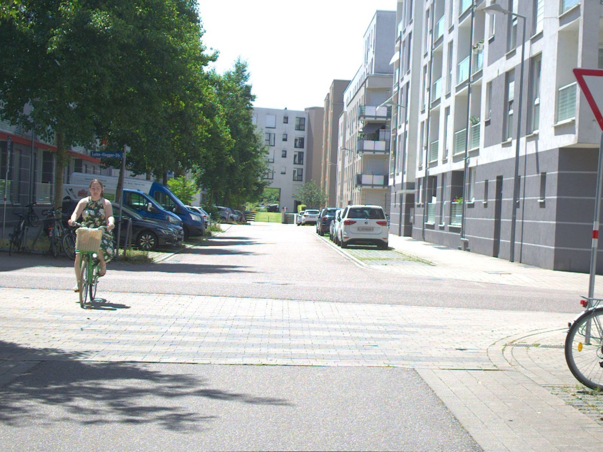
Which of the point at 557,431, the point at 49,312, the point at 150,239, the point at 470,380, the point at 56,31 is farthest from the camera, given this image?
the point at 150,239

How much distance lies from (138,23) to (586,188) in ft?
39.7

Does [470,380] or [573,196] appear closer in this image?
[470,380]

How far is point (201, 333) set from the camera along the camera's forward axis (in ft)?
49.7

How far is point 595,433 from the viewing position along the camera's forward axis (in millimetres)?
8868

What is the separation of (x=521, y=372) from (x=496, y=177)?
32.5m

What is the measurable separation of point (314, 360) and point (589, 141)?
63.6 ft

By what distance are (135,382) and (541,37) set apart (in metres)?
28.6

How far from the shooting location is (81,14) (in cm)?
3062

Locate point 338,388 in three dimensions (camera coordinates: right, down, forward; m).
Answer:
(0.31, 1.36, 10.83)

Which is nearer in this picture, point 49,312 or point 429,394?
point 429,394

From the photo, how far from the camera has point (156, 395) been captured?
10.2 metres

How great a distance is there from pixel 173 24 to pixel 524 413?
87.3ft

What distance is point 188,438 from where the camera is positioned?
8414mm

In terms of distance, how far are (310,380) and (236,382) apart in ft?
2.16

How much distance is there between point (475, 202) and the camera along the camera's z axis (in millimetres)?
48581

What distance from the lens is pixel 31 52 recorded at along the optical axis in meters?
32.2

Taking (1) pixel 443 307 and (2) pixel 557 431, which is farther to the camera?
(1) pixel 443 307

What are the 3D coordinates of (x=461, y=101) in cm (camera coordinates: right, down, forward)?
(679, -525, 5469)

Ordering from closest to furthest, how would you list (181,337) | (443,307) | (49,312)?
(181,337), (49,312), (443,307)

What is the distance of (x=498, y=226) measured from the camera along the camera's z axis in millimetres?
43391

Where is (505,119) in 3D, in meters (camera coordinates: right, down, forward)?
(6.82, -3.55, 43.22)

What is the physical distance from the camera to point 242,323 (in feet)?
53.7
